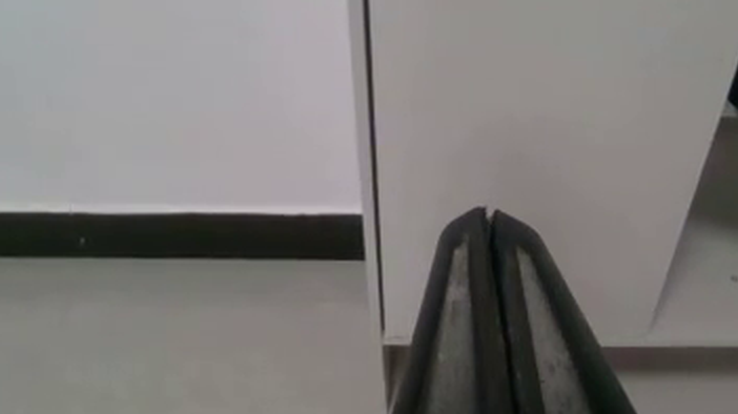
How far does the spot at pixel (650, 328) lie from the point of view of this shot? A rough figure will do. 67 cm
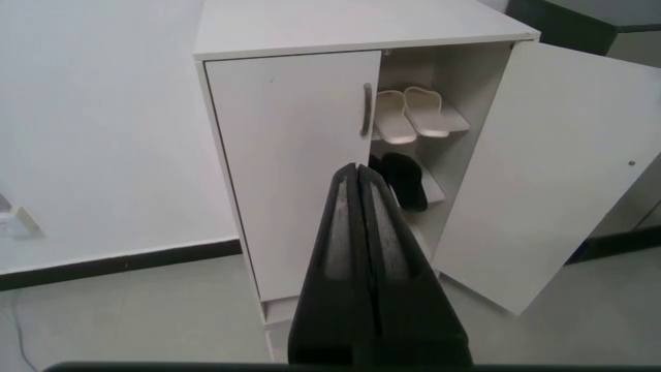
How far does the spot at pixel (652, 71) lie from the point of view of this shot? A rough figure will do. 49 cm
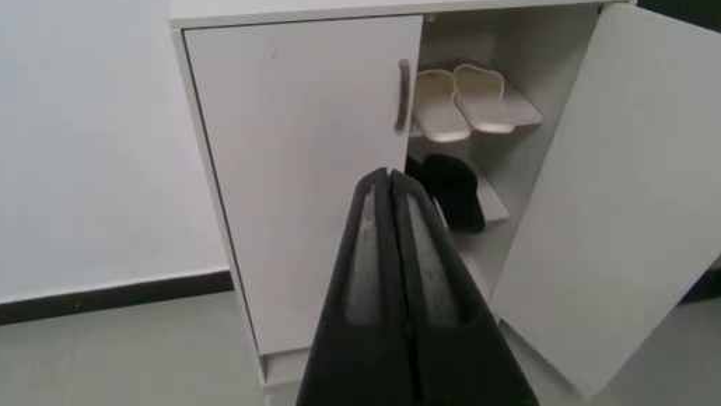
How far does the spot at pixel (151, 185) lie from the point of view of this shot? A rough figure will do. 92 cm
